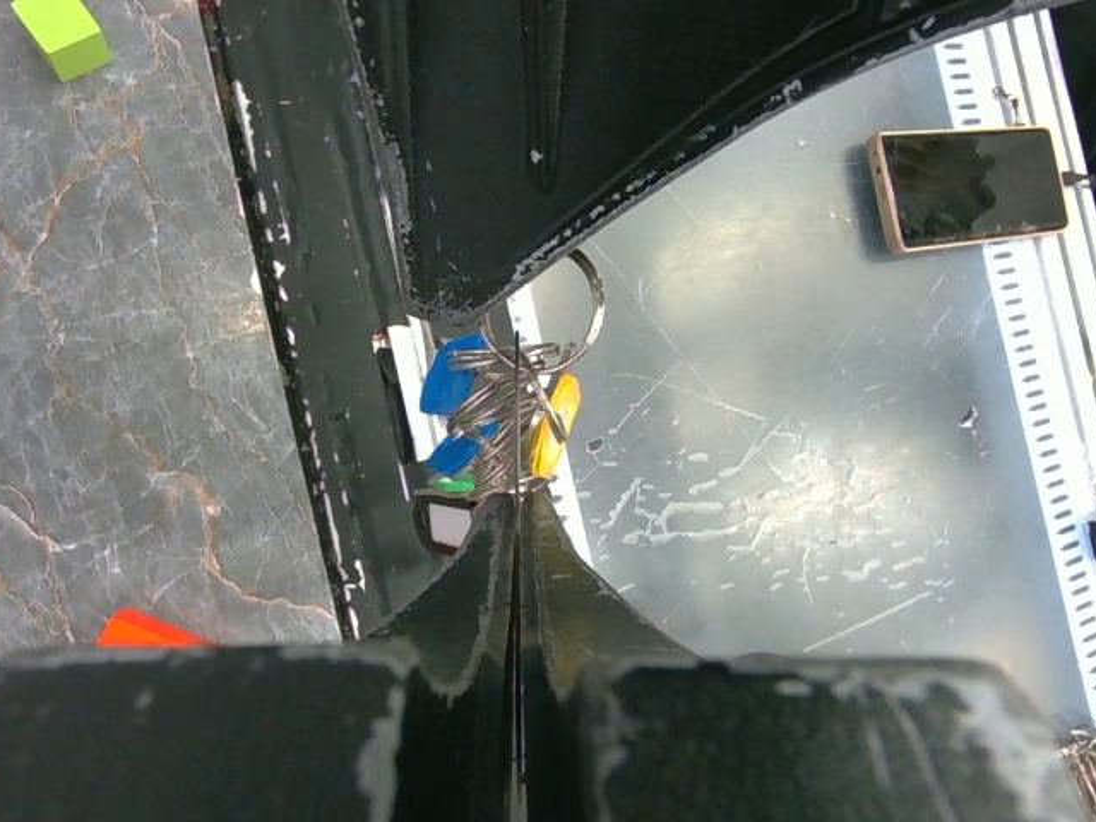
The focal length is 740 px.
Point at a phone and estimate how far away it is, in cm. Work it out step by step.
Pixel: (966, 180)
Opposite edges: (961, 130), (976, 242)
Size in pixels = sqrt((976 - 961)^2 + (242 - 130)^2) = 113 px
Actual size: about 7.7 cm
Depth = focal length * actual size / size in pixels = 740 * 7.7 / 113 = 50.4 cm
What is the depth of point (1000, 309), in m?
0.508
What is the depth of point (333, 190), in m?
0.369
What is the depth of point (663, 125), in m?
0.090
